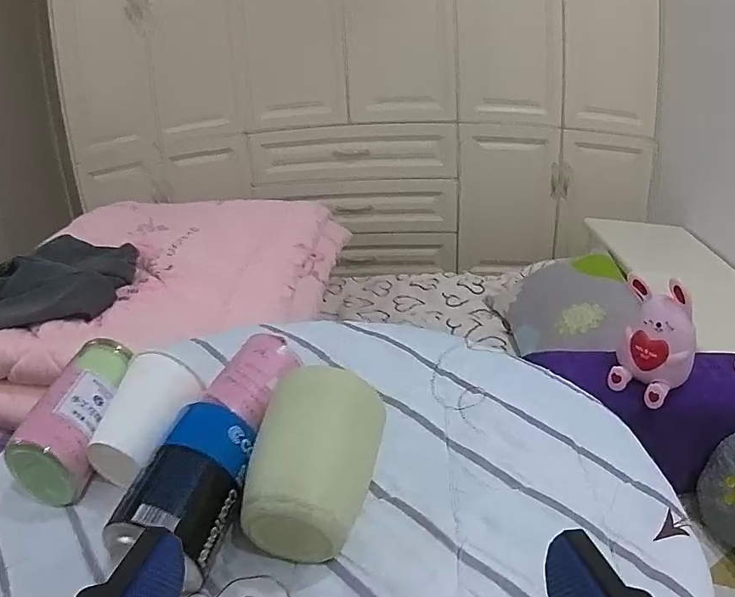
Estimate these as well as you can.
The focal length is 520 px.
The 3D distance between the spot at x=636, y=37 and the spot at x=398, y=260 comes to 4.4 ft.
Seen from the camera, the spot at x=464, y=98 lies at a depth of 6.1 ft.
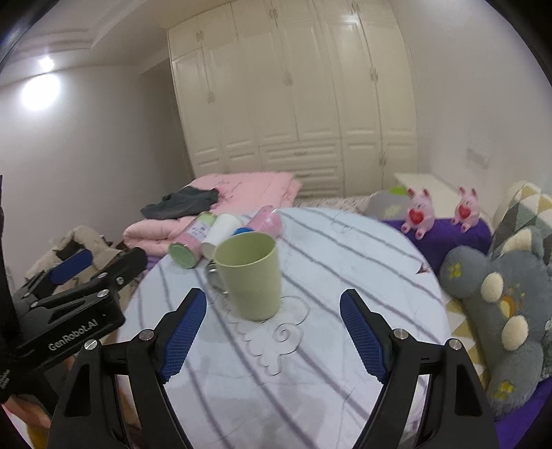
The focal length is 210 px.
The 3D distance between the spot at x=307, y=258 and the spot at x=318, y=192 comes to 6.0 ft.
Seen from the camera, the spot at x=132, y=327 lies at a depth of 0.9 ft.
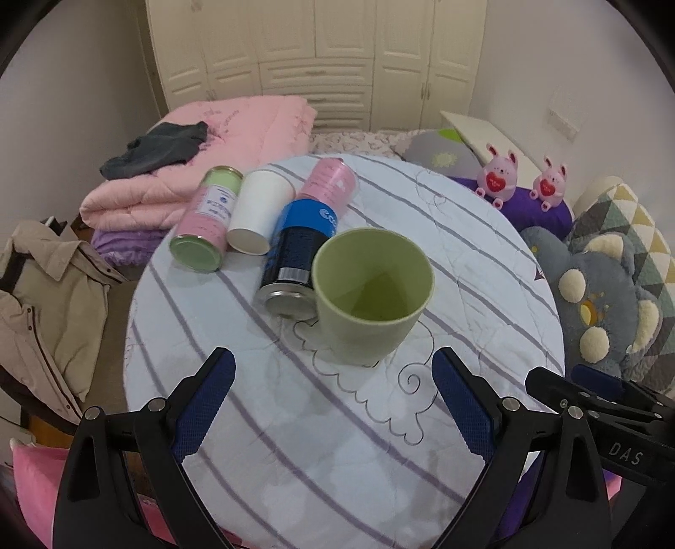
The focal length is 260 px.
The 3D distance between the spot at x=141, y=249 and the spot at x=270, y=129 comes to 2.4 ft.
Seen from the camera, the spot at x=270, y=129 lies at a depth of 3.1 ft.
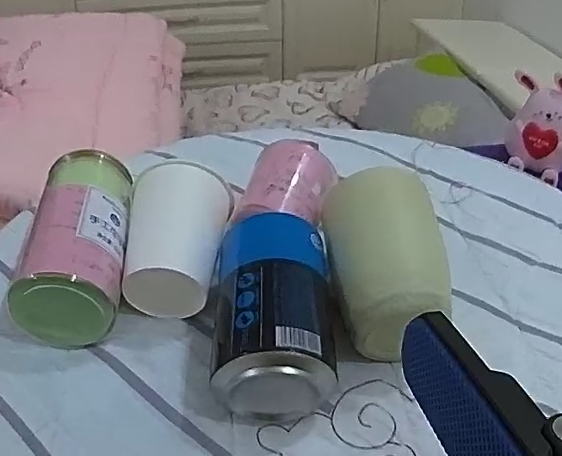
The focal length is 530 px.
The 3D distance between the spot at x=427, y=429 and the spot at x=263, y=61 comes to 6.4 ft.
Seen from the camera, the spot at x=231, y=45 lies at a depth of 6.5 ft.
